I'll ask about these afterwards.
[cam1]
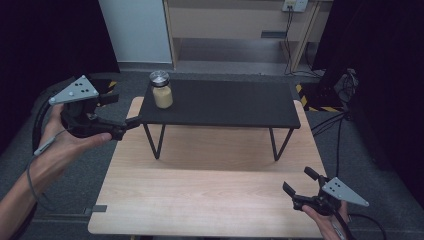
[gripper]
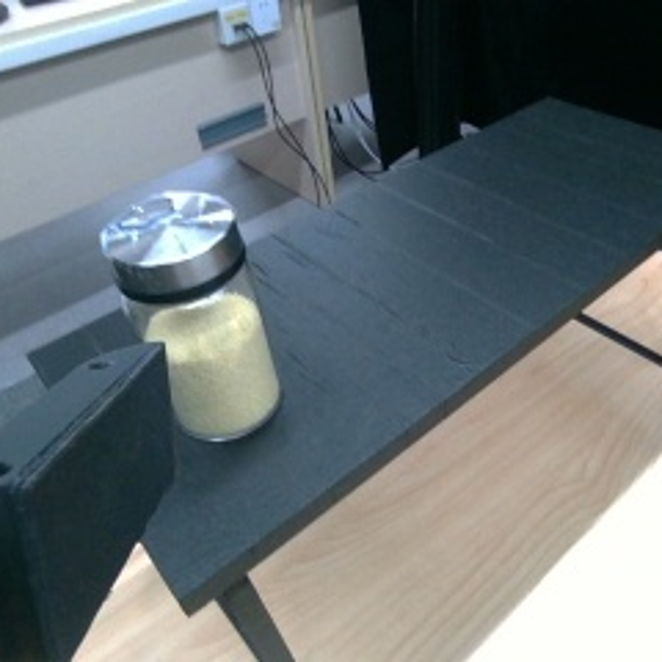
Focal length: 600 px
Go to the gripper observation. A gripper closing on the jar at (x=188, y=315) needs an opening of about 45 mm.
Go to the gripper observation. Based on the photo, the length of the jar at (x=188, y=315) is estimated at 104 mm.
